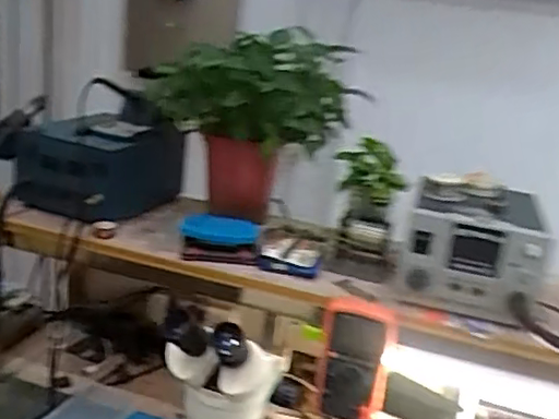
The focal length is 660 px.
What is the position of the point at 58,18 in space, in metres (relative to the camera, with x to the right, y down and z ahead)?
(-0.747, -0.648, 2.225)

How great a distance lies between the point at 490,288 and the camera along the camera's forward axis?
88.7cm

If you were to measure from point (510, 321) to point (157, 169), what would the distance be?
0.706 m

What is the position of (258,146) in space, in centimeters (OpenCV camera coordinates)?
(-3.7, -11.0, 115.8)

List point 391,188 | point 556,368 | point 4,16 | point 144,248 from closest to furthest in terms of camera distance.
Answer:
point 556,368 < point 144,248 < point 391,188 < point 4,16

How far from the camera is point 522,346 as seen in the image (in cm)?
87.3

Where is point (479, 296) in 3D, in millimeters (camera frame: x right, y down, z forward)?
(273, 118, 895)

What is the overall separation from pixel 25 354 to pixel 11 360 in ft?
0.095

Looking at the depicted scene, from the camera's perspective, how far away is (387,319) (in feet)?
2.904

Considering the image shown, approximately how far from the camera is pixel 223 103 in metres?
1.024

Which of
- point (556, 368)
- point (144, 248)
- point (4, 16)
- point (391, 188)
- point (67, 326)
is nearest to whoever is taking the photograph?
point (556, 368)

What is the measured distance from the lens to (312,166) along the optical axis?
1.214 meters

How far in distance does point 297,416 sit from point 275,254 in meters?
0.292

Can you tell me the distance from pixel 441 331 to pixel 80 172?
61.7cm

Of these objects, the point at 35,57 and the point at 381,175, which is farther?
the point at 35,57

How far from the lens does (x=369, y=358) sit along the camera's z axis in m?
0.895

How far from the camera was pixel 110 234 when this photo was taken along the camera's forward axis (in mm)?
1050

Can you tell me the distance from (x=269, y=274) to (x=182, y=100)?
324 millimetres

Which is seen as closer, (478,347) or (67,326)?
(478,347)

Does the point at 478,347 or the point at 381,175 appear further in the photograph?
the point at 381,175

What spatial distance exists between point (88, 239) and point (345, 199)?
417 mm

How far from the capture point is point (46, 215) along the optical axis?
3.568 feet

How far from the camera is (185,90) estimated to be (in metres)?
1.071
